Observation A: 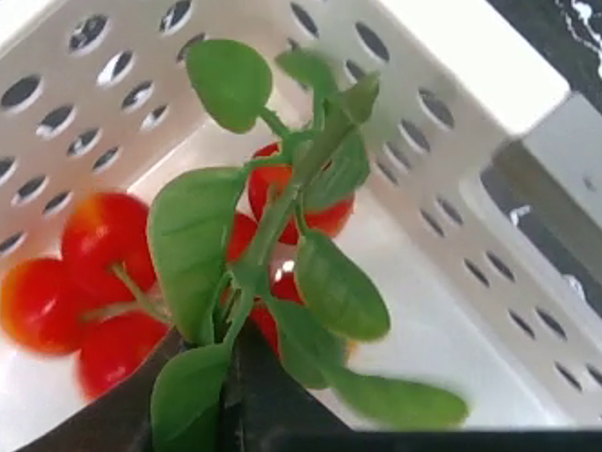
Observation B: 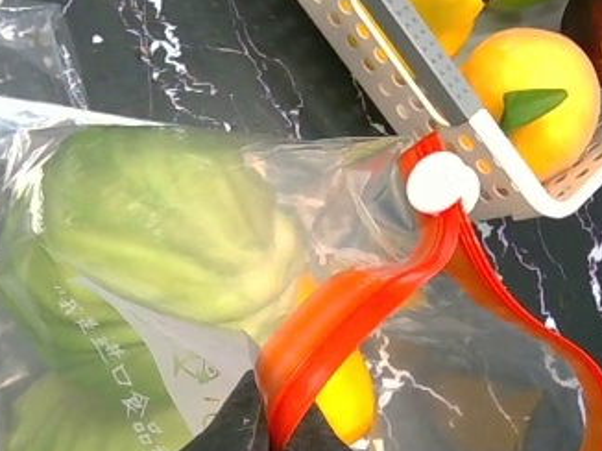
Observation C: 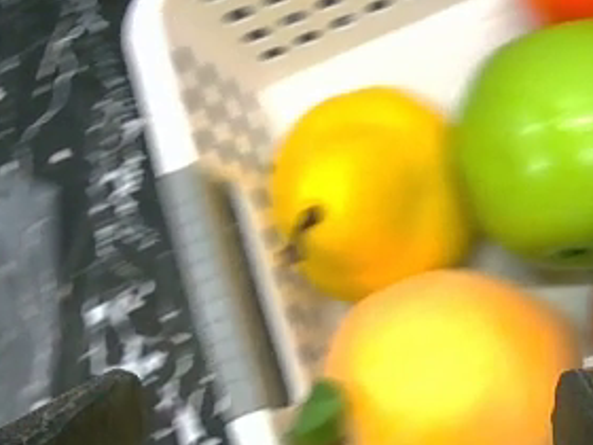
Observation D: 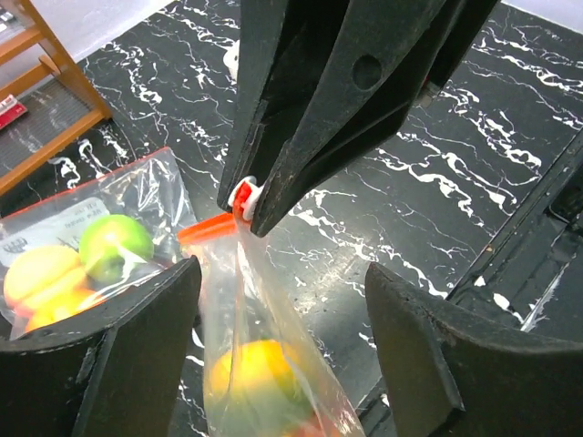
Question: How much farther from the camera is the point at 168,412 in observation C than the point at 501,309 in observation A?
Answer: 7.1 inches.

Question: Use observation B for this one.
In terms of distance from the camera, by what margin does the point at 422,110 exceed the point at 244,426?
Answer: About 10.0 inches.

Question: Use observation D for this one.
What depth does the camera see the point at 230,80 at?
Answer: About 22.5 inches.

